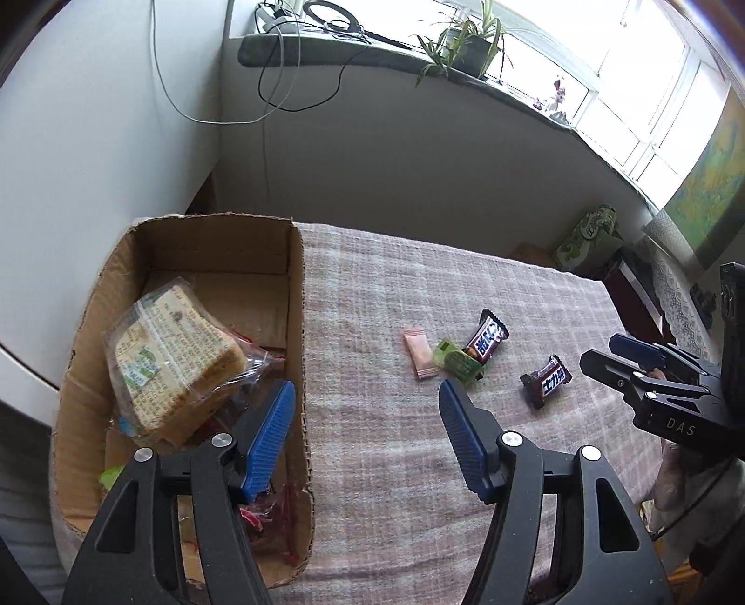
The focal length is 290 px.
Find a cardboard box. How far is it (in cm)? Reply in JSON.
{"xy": [298, 298], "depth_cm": 20.0}
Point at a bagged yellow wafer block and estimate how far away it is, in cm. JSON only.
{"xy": [177, 358], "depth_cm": 13.8}
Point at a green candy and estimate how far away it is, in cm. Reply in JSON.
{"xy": [458, 366], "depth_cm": 25.0}
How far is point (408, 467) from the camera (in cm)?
19.5
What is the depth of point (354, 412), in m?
0.214
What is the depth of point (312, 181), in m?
0.640
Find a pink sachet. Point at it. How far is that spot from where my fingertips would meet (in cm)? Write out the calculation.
Where the fingertips would meet: pixel (366, 383), depth: about 13.1 cm
Pink sachet: pixel (419, 355), depth: about 25.0 cm
Ahead = object depth - fingertip depth = 25.0 - 13.1 = 11.9 cm
Right of the fingertips: about 4.7 cm
Down from the fingertips: about 0.7 cm
Distance = sqrt(ahead^2 + right^2 + down^2) = sqrt(11.9^2 + 4.7^2 + 0.7^2) = 12.8 cm
